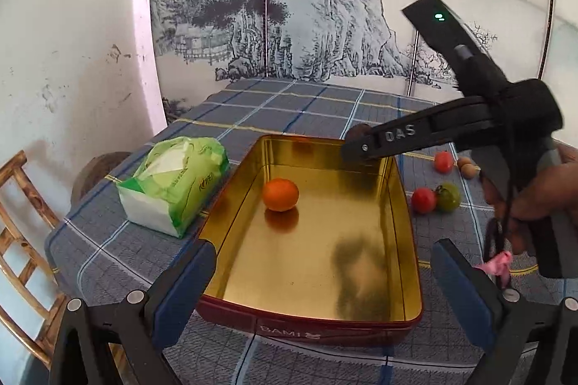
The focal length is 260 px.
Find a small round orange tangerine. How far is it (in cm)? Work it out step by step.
Location: (280, 193)
Edge pixels: (262, 194), (298, 194)
Size in the image = 298 - 262 = 36 px
Actual size ~ 3.9 cm
Depth = focal length * actual size / size in the image = 260 * 3.9 / 36 = 28.2 cm
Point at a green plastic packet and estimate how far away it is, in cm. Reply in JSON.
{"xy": [180, 172], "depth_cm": 24.0}
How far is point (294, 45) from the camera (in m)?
0.766
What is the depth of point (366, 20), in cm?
69.9
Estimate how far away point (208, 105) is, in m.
0.561
